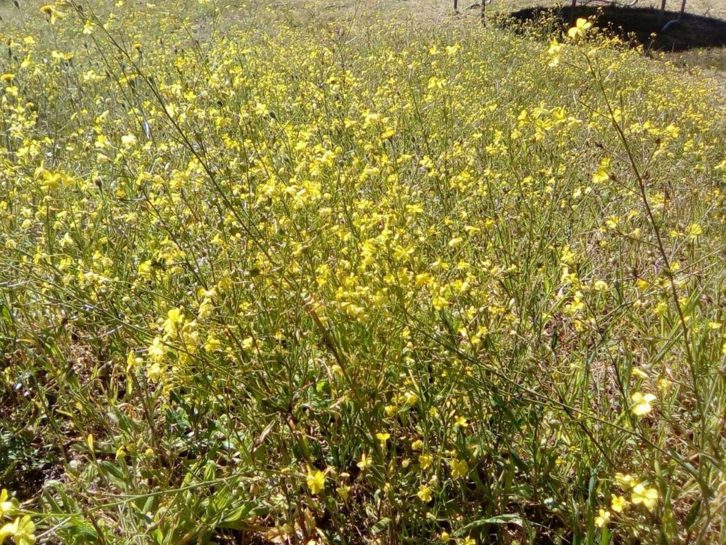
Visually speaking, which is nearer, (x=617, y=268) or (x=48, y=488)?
(x=48, y=488)

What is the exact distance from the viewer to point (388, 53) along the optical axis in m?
5.24

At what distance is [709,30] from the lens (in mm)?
12042

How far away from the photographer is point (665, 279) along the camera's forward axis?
1.73 m

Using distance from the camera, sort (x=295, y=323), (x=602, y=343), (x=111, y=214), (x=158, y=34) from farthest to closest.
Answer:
(x=158, y=34) → (x=111, y=214) → (x=602, y=343) → (x=295, y=323)

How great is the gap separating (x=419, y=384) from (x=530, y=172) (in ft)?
6.37

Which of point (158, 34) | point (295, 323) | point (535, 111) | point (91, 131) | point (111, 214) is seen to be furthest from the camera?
point (158, 34)

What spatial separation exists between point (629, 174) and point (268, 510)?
3.06 meters

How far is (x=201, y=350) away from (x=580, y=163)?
99.0 inches

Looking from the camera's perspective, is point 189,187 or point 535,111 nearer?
point 189,187

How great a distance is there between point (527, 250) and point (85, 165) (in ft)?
8.49

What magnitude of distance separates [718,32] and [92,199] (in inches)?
512

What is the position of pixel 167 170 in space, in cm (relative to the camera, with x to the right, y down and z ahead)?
(-77, -40, 225)

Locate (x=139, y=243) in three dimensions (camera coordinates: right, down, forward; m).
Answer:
(-0.95, -0.13, 2.46)

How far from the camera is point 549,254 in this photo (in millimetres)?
2543

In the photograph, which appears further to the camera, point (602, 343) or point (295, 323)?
point (602, 343)

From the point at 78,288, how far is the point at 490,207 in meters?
1.82

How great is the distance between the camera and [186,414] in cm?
186

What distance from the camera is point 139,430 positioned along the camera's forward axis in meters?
1.72

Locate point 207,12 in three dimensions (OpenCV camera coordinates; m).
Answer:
(-2.53, -4.22, 9.32)

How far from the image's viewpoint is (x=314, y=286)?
1.61 meters

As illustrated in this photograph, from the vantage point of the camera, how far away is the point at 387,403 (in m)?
1.71

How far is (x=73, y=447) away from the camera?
1.74m
